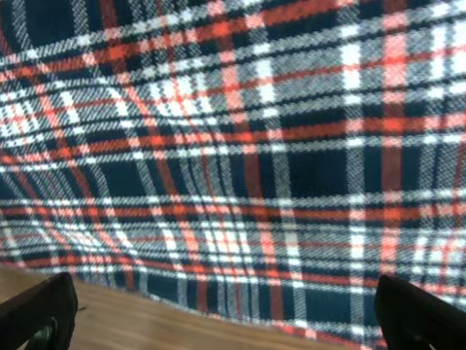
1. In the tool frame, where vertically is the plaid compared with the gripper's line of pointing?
2.6 cm up
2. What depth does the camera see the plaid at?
12.4 cm
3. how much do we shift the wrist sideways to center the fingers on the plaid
0.1 cm left
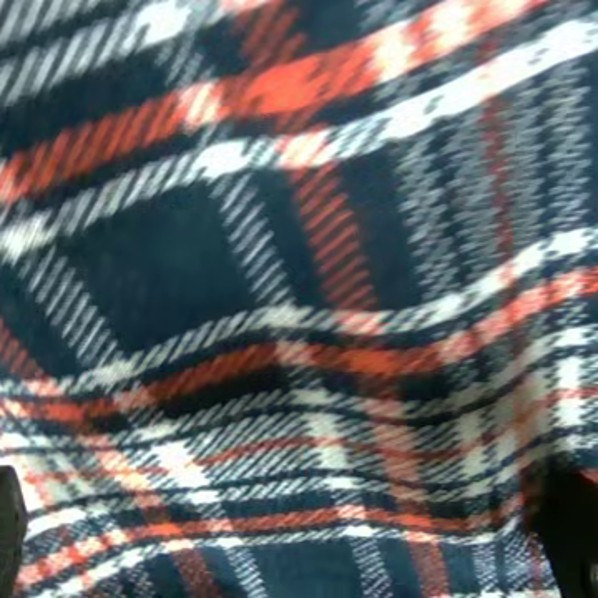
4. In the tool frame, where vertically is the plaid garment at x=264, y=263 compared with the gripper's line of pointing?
4.6 cm up
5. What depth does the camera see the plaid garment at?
7.0 cm
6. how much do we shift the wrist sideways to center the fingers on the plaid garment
0.4 cm left
